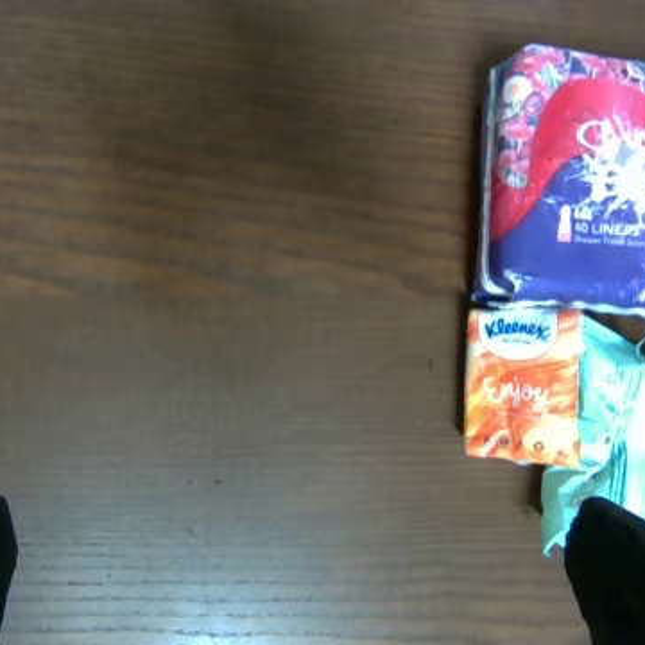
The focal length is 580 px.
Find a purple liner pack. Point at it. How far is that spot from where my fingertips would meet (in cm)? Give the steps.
Where the fingertips would meet: pixel (282, 530), depth ≈ 9.5 cm
Purple liner pack: pixel (615, 194), depth ≈ 26.4 cm
Ahead = object depth - fingertip depth = 26.4 - 9.5 = 16.9 cm
Right of the fingertips ≈ 15.1 cm
Down from the fingertips ≈ -9.3 cm
Distance = √(ahead² + right² + down²) = √(16.9² + 15.1² + (-9.3)²) = 24.5 cm
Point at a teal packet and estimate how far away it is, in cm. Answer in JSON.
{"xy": [638, 391], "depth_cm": 28.6}
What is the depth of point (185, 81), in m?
0.299
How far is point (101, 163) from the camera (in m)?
0.289
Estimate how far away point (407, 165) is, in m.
0.314
